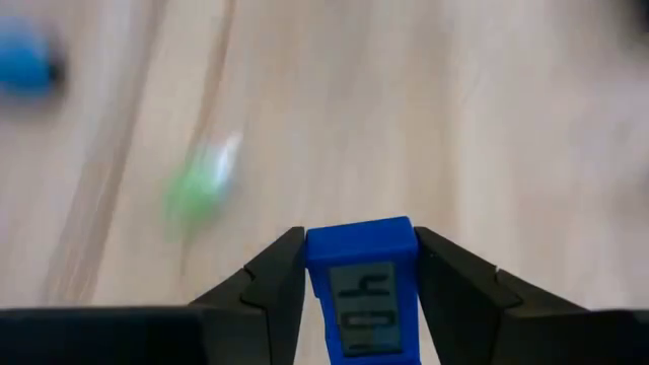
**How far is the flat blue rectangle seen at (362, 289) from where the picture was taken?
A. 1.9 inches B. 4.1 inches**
B.

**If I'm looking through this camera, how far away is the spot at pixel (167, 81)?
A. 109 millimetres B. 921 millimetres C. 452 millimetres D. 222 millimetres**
D.

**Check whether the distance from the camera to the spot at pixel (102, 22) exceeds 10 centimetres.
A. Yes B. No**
A.

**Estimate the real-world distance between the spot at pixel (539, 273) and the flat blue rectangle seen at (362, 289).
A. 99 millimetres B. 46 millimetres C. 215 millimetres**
C.

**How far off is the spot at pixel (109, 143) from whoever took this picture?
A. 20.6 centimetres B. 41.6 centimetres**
A.

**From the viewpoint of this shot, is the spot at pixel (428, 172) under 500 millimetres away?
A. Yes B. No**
A.

